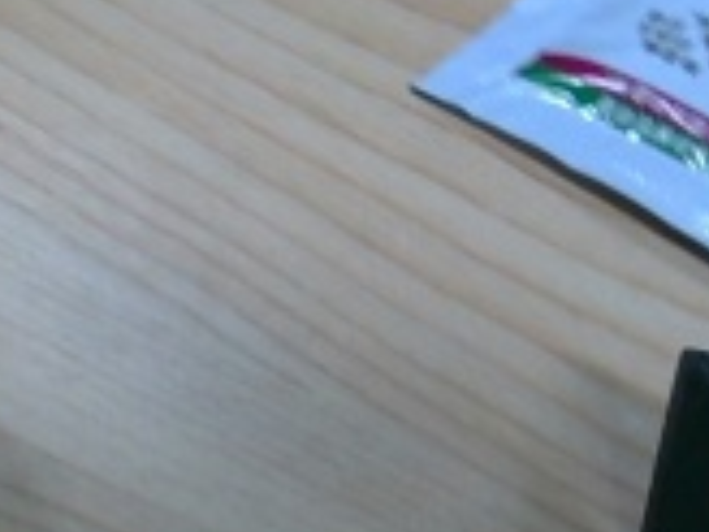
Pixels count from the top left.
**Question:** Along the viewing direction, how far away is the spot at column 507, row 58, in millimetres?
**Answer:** 150

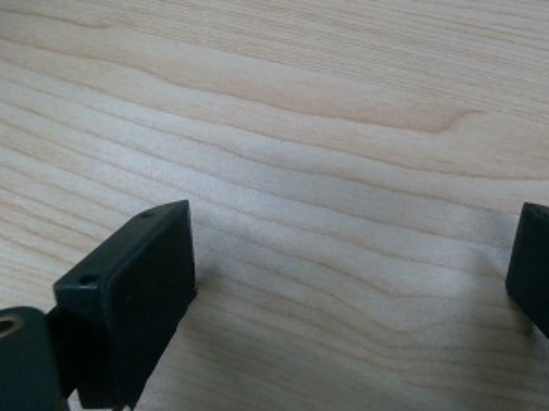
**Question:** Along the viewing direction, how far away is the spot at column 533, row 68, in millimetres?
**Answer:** 128

